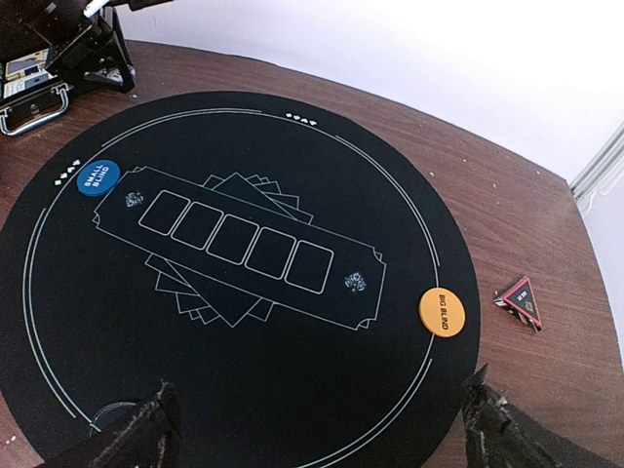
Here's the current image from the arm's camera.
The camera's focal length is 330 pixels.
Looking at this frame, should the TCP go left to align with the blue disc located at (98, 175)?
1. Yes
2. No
1. Yes
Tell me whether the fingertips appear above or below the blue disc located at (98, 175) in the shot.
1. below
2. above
1. below
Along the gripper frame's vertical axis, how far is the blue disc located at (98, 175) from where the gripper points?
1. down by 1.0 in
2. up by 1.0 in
2. up by 1.0 in
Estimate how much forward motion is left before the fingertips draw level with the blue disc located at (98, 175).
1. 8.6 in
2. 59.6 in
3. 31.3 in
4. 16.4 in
1. 8.6 in
